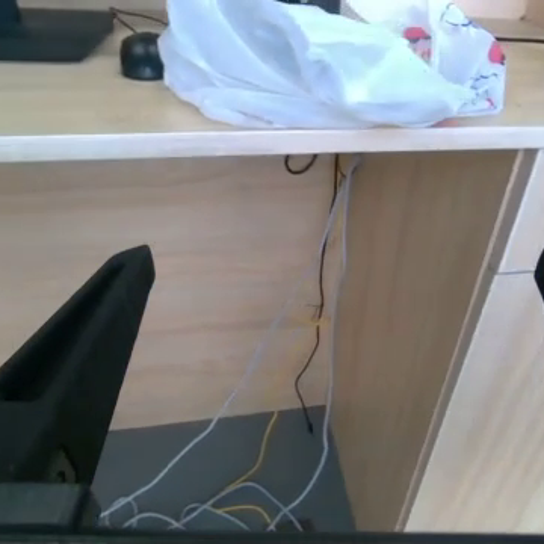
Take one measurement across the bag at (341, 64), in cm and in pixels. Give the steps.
Physical size ~ 29.4 cm
Edge pixels: (165, 64), (503, 64)
Apparent size = 503 - 165 = 338 px
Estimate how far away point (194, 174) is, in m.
0.842
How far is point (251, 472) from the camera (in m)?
1.130
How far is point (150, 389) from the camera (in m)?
1.146
